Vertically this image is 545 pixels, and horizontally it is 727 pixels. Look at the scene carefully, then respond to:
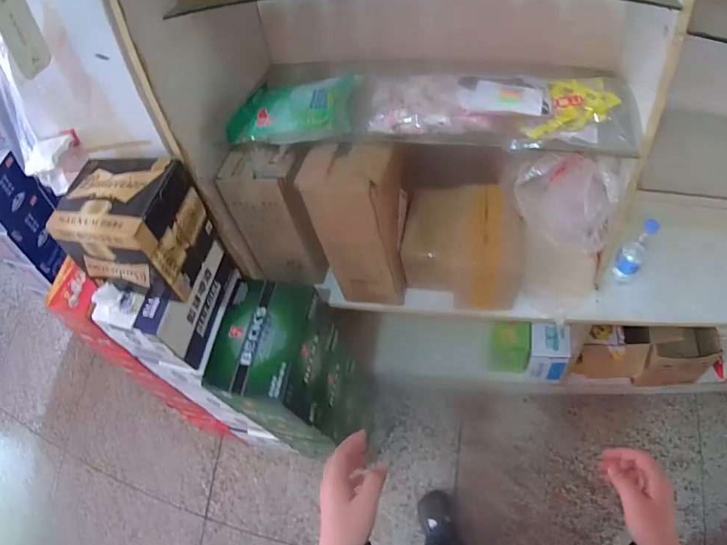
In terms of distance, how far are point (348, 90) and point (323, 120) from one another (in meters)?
0.085

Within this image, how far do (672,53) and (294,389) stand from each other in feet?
2.955

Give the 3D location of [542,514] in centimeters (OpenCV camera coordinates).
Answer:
(49.8, 75.5, 117.3)

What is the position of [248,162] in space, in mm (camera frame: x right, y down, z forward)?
(-237, -213, 872)

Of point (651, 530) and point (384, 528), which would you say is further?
point (384, 528)

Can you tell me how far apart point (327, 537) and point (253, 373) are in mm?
547

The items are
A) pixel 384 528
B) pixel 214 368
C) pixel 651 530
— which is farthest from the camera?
pixel 384 528

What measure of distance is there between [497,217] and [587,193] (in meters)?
0.196

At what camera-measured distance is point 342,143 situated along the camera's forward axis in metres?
0.761

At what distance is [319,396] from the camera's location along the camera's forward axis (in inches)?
40.29

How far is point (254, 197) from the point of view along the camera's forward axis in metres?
0.898

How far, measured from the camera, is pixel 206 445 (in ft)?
4.930

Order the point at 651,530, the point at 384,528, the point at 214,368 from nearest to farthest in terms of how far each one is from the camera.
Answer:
the point at 651,530
the point at 214,368
the point at 384,528

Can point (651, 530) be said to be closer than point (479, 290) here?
Yes

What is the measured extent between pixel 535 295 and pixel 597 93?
0.447m

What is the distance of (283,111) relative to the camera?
77.3cm

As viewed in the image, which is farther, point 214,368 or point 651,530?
point 214,368

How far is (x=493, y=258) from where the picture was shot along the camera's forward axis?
3.044 feet

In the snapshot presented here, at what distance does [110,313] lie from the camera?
0.828 m

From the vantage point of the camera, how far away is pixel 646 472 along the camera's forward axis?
348mm

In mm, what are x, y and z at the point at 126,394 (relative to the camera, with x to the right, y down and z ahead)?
(-1037, 510, 1710)

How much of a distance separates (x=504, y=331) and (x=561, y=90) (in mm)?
750

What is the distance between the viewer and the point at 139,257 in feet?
2.318
